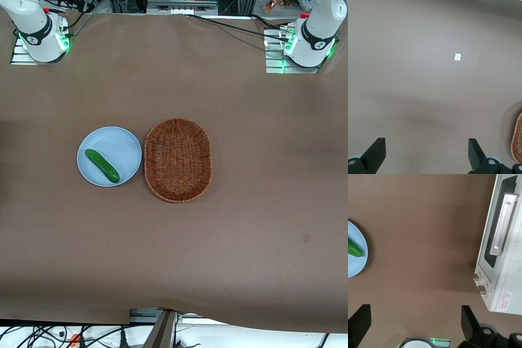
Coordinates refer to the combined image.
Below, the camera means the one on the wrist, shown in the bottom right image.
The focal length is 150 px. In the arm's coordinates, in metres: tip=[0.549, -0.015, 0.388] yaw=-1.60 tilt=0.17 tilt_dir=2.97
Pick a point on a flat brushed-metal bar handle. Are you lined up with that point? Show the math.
Flat brushed-metal bar handle: at (503, 223)
Where the gripper would land: (428, 234)
Offset right in the image: about 0.162 m
Offset up in the image: about 0.057 m
Image right, in the arm's axes = (cos(yaw), sin(yaw)) = (cos(-1.60), sin(-1.60)) = (-0.029, -1.000)
Image up, in the arm's axes = (-sin(yaw), cos(yaw)) = (1.000, -0.029)
Move = offset right * image right + offset up * image up = 0.162 * (-0.029, -1.000) + 0.057 * (1.000, -0.029) = (0.052, -0.164) m
Target = tip + move = (0.549, -0.015) + (0.052, -0.164) = (0.601, -0.179) m
Length of the move = sqrt(0.052^2 + (-0.164)^2) = 0.172 m
Lined up (within 0.02 m)? 0.172 >= 0.02, so no
